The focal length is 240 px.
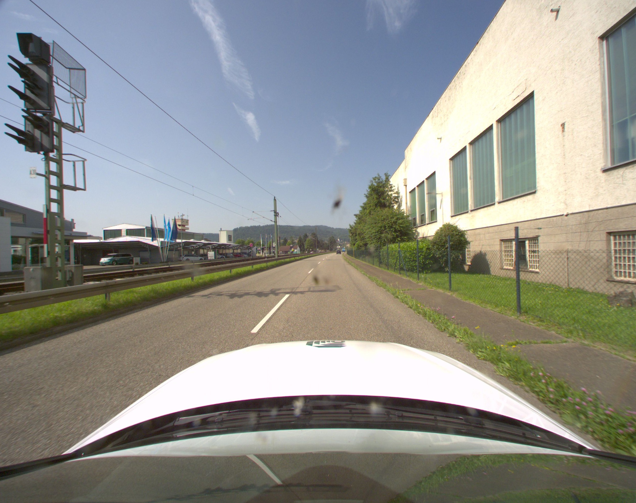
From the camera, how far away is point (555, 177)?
335 inches

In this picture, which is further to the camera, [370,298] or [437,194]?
[437,194]

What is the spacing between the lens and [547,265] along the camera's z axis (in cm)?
901

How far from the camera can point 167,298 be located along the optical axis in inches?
301

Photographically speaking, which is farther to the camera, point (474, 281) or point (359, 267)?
point (359, 267)

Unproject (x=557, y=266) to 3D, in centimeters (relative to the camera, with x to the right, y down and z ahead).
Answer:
(845, 58, 854)

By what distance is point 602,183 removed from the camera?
7.06 meters

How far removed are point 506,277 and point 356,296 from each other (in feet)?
24.8

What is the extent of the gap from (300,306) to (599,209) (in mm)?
9374

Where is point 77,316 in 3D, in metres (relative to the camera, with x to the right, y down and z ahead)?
(-5.26, 1.40, 5.11)

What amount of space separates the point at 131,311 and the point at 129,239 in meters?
46.6

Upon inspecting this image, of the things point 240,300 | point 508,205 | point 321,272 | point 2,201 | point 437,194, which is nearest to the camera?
point 240,300

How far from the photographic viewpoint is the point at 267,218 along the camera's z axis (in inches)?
1443

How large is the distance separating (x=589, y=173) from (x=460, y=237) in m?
5.06

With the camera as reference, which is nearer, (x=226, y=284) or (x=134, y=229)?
(x=226, y=284)

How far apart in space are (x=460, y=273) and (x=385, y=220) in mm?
8735

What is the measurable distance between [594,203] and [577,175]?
1.12m

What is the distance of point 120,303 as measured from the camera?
20.4 feet

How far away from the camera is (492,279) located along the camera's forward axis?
32.0 ft

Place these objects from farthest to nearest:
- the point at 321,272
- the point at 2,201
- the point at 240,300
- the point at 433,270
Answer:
the point at 2,201
the point at 321,272
the point at 433,270
the point at 240,300

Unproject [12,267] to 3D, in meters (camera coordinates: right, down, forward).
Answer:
(-26.07, 1.42, 19.99)

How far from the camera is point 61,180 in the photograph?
7.27 m

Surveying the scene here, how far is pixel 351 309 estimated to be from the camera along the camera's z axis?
20.1 ft
